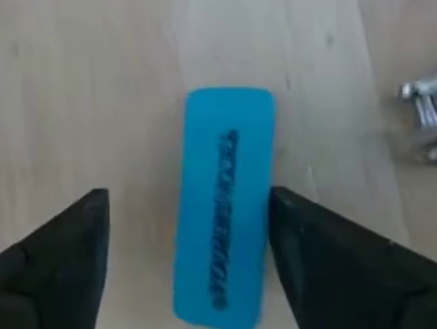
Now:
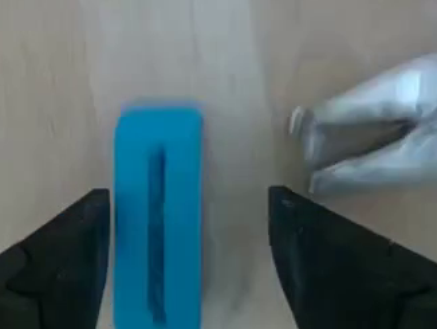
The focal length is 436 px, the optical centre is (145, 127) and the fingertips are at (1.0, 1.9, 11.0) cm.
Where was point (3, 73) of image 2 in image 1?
[82, 46]
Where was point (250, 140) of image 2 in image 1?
[350, 109]
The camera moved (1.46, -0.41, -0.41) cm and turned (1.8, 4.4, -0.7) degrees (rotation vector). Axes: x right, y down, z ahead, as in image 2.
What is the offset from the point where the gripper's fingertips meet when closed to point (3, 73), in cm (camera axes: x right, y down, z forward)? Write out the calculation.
Same point in image 1: (82, 46)
Lens distortion: small
With the camera's turn undone = (82, 46) rotated by (-1.8, -4.4, 0.7) degrees = (49, 58)
Shift in x = 49 - 3 = 46 px
Pixels from centre = 49 - 145 = -96 px
Depth = (focal length · move right - pixels from centre · move ahead) / shift = (436 · 1.46 - (-96) · (-0.41)) / 46 = (636.56 - 39.36) / 46 = 597.2 / 46 = 13.0 cm
Right of the camera = (x - centre x) · depth / focal length = (3 - 145) · 13.0 / 436 = -4.2 cm
Down from the camera = (y - centre y) · depth / focal length = (73 - 127) · 13.0 / 436 = -1.6 cm
Offset = (right, down, depth) - fingertips = (-4.2, -1.6, 13.0) - (1.0, 1.9, 11.0) = (-5.2, -3.5, 2.0) cm
Between the fingers? no
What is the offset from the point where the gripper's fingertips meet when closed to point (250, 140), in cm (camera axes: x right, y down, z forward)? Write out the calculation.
Same point in image 1: (350, 109)
Lens distortion: small
With the camera's turn undone = (350, 109) rotated by (-1.8, -4.4, 0.7) degrees = (310, 125)
Shift in x = 310 - 250 = 60 px
Pixels from centre = 310 - 145 = 165 px
Depth = (focal length · move right - pixels from centre · move ahead) / shift = (436 · 1.46 - 165 · (-0.41)) / 60 = (636.56 - (-67.65)) / 60 = 704.21 / 60 = 11.7 cm
Right of the camera = (x - centre x) · depth / focal length = (250 - 145) · 11.7 / 436 = 2.8 cm
Down from the camera = (y - centre y) · depth / focal length = (140 - 127) · 11.7 / 436 = 0.3 cm
Offset = (right, down, depth) - fingertips = (2.8, 0.3, 11.7) - (1.0, 1.9, 11.0) = (1.8, -1.6, 0.7) cm
Between the fingers? maybe
